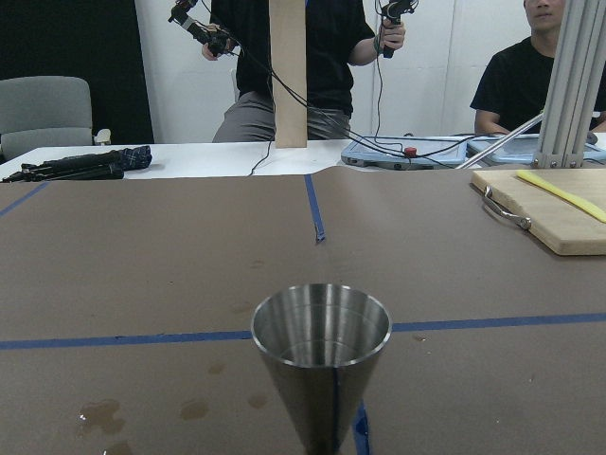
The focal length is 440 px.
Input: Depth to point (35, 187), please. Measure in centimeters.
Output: 67 centimeters
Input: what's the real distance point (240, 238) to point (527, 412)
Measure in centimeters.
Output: 32 centimeters
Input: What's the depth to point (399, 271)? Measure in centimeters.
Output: 41 centimeters
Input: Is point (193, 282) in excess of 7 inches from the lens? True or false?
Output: True
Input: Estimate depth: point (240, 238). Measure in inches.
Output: 19 inches
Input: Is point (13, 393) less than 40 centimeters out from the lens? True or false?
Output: True
